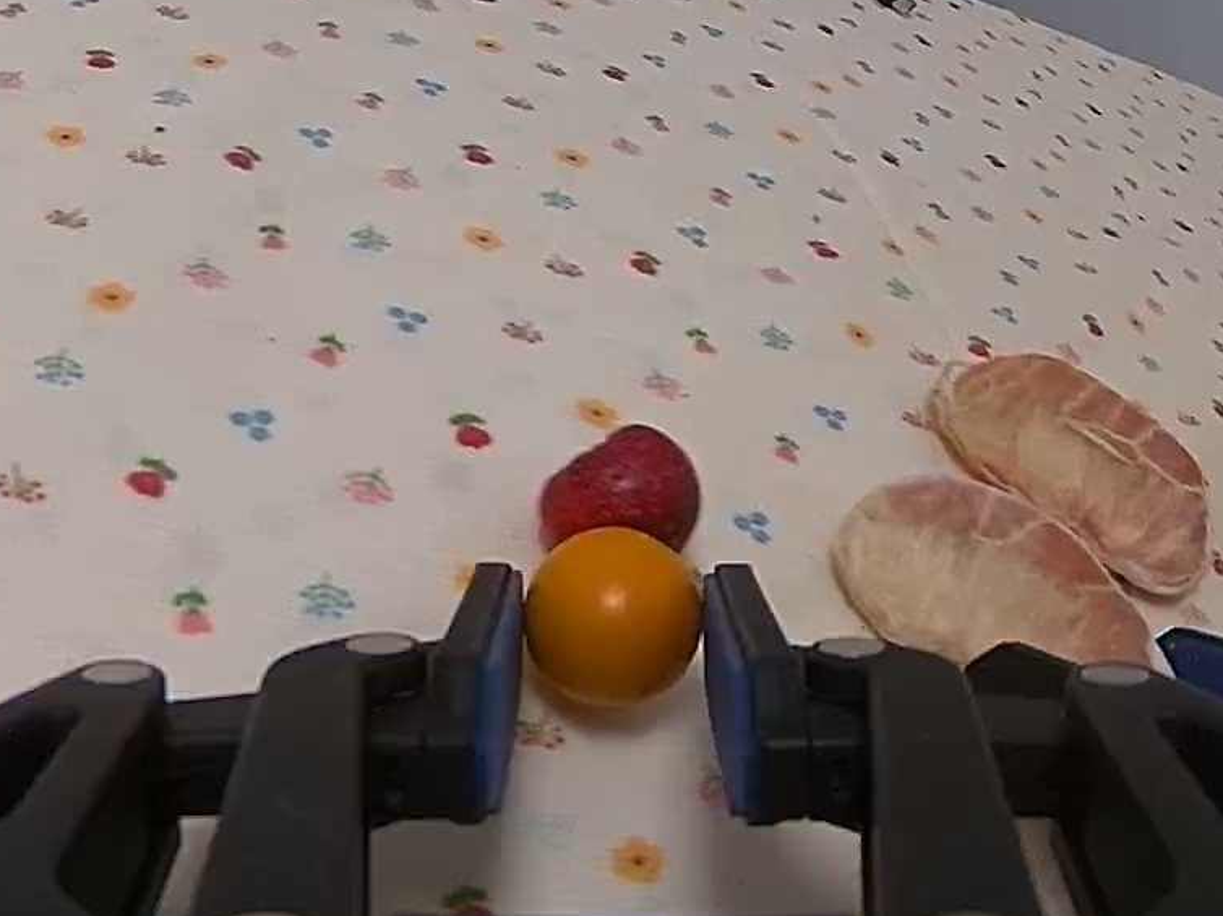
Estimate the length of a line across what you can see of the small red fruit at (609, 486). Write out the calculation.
True size ≈ 2.4 cm
Endpoints: (544, 486), (700, 488)
Size in the image = √((700 - 544)² + (488 - 486)²) = 156 px
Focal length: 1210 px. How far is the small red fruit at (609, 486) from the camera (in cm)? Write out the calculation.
Depth = focal length × true size / size in the image = 1210 × 2.4 / 156 = 18.6 cm
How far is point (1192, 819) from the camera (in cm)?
7.1
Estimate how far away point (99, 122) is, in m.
0.23
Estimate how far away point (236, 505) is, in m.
0.17
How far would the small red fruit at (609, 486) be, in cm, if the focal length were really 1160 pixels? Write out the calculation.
Depth = focal length × true size / size in the image = 1160 × 2.4 / 156 = 17.8 cm
